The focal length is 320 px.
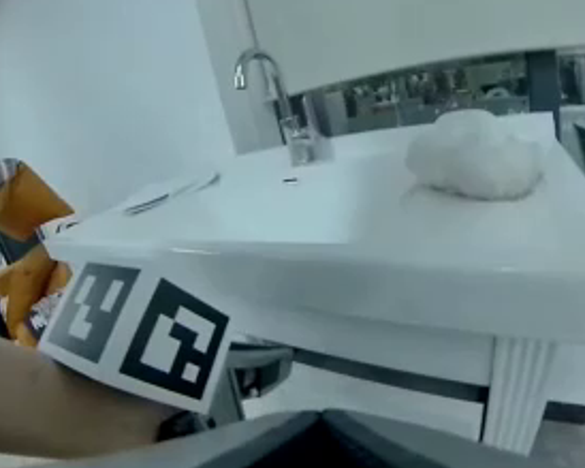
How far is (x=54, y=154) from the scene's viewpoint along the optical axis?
174.2cm

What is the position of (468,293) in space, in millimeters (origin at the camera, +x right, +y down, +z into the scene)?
(100, 34, 165)

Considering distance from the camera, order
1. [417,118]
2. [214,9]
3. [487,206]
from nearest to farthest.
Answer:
[487,206]
[214,9]
[417,118]

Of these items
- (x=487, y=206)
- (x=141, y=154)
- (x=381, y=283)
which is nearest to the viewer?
(x=381, y=283)

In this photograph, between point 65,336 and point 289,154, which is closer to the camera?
point 65,336

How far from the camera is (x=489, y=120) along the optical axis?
0.308m

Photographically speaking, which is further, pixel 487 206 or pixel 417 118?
pixel 417 118

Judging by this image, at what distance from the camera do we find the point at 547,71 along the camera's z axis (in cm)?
56.0

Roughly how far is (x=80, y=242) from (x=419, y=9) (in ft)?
2.827

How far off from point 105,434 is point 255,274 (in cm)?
16.2

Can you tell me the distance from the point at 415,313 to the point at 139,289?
160mm

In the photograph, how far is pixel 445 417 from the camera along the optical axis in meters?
0.234

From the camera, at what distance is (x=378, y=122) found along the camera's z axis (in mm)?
1384

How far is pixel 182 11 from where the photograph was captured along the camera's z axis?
78.9 centimetres

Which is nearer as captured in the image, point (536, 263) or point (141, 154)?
point (536, 263)

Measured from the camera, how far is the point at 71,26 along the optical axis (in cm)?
112.4

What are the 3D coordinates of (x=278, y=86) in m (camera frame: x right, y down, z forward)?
(-0.033, -0.312, 0.651)

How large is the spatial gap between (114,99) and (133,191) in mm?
384

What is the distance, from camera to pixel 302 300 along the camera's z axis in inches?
9.76

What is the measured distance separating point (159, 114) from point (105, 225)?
49.7cm

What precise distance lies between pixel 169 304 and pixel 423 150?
0.351 metres

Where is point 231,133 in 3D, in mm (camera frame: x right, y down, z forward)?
(-175, -284, 891)

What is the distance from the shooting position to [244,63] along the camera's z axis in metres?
0.558
